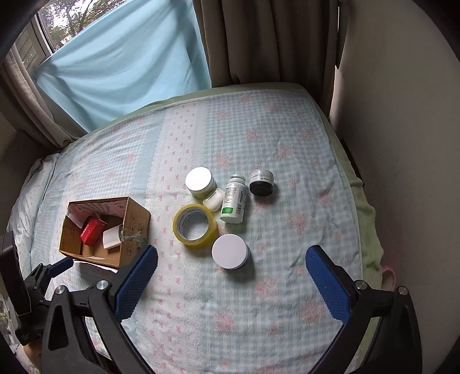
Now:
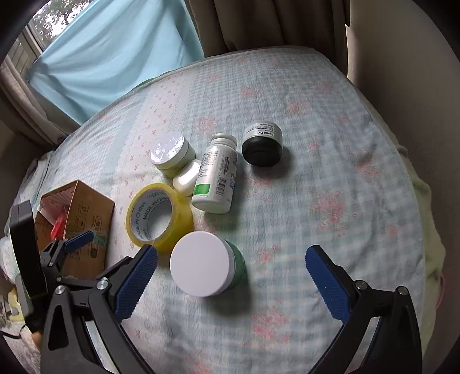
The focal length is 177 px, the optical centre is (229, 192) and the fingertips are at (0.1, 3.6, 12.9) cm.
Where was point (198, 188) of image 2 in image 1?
[225, 209]
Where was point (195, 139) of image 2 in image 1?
[215, 172]
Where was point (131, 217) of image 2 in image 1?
[176, 225]
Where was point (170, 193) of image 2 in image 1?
[205, 211]
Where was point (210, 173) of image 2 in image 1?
[232, 201]
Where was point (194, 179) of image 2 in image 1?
[218, 202]
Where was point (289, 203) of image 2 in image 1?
[275, 218]
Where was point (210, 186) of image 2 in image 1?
[233, 209]
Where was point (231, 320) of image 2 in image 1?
[243, 285]
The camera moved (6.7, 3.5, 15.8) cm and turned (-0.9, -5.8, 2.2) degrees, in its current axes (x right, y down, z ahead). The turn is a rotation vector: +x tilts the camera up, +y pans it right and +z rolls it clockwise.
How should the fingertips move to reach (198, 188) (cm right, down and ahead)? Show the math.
Same point in image 1: (225, 209)
Lens distortion: small
With the camera's turn undone = (225, 209) rotated by (0.9, 5.8, -2.2) degrees = (244, 206)
Disparity in x = 244 - 198 = 46 px
Pixels from centre = 244 - 229 = 15 px
Depth = (focal length * move right - pixels from centre * move ahead) / disparity = (177 * 6.7 - 15 * 15.8) / 46 = (1185.9 - 237) / 46 = 948.9 / 46 = 20.6 cm
Right of the camera = (x - centre x) * depth / focal length = (198 - 229) * 20.6 / 177 = -3.6 cm
Down from the camera = (y - centre y) * depth / focal length = (188 - 192) * 20.6 / 177 = -0.5 cm
From the fingertips = (right, down, depth) - fingertips = (-3.6, -0.5, 20.6) - (0.1, 3.6, 12.9) = (-3.7, -4.1, 7.7) cm
Is that point where the fingertips would close? no
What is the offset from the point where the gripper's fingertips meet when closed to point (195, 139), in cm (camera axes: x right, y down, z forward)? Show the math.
Same point in image 1: (215, 172)
Lens distortion: small
With the camera's turn undone = (215, 172) rotated by (0.9, 5.8, -2.2) degrees = (232, 169)
Disparity in x = 232 - 195 = 37 px
Pixels from centre = 232 - 229 = 3 px
Depth = (focal length * move right - pixels from centre * move ahead) / disparity = (177 * 6.7 - 3 * 15.8) / 37 = (1185.9 - 47.4) / 37 = 1138.5 / 37 = 30.8 cm
Right of the camera ~ -6.0 cm
Down from the camera ~ -9.6 cm
From the fingertips = (right, down, depth) - fingertips = (-6.0, -9.6, 30.8) - (0.1, 3.6, 12.9) = (-6.1, -13.2, 17.9) cm
Is that point where the fingertips would close? no
